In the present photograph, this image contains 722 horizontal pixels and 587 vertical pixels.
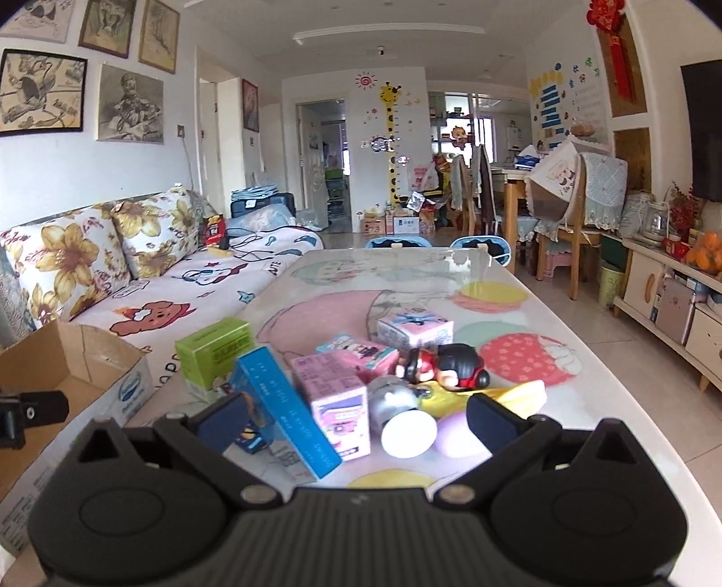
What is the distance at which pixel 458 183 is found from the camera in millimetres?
2405

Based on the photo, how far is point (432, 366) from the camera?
317mm

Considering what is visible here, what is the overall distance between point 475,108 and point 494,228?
10.581 feet

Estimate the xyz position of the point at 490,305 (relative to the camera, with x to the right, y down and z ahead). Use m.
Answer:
(0.221, -0.020, 0.541)

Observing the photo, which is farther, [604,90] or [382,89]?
[382,89]

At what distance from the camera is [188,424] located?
0.085m

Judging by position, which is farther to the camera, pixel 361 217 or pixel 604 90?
pixel 361 217

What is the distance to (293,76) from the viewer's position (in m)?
3.279

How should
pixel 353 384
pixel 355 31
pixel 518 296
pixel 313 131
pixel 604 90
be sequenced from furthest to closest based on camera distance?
pixel 313 131
pixel 355 31
pixel 604 90
pixel 518 296
pixel 353 384

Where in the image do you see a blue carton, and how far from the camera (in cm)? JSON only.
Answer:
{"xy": [282, 416], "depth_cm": 20.5}

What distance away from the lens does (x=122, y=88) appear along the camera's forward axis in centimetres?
104.9

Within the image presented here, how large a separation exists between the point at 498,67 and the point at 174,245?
4103 mm

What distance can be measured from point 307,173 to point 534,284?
10.680ft

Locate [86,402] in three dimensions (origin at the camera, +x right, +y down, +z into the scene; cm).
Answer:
(-36.2, 11.2, 32.4)

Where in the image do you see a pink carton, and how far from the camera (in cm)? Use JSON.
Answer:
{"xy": [336, 413], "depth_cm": 22.8}

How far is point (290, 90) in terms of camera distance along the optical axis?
3427 mm

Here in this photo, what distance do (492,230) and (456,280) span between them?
161.9 centimetres

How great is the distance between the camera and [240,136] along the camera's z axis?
250.0 centimetres

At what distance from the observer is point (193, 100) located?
171.2 cm
